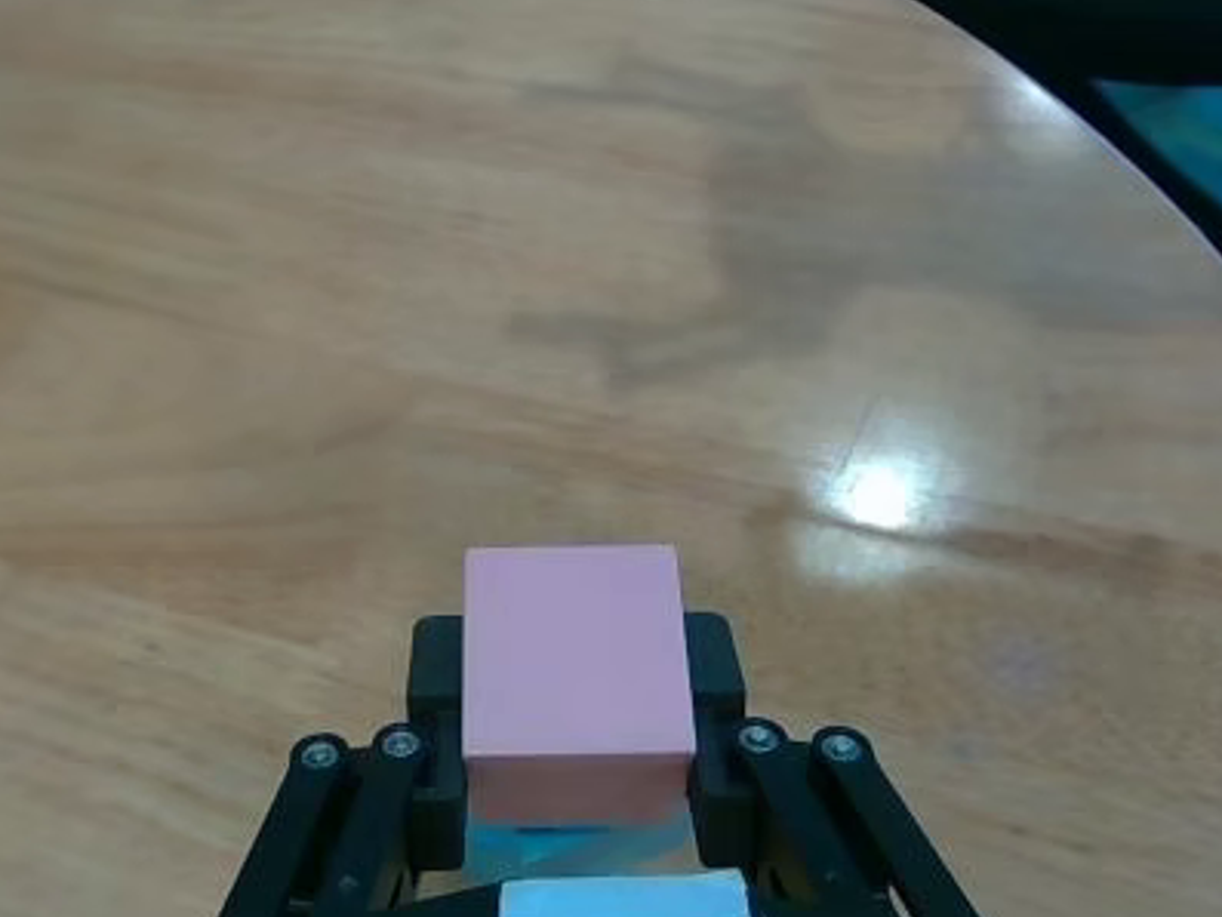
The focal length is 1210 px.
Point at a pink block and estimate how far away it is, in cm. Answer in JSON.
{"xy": [577, 656], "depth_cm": 16.1}
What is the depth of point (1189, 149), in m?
1.41
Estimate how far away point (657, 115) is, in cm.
36.5
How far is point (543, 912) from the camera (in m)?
0.11
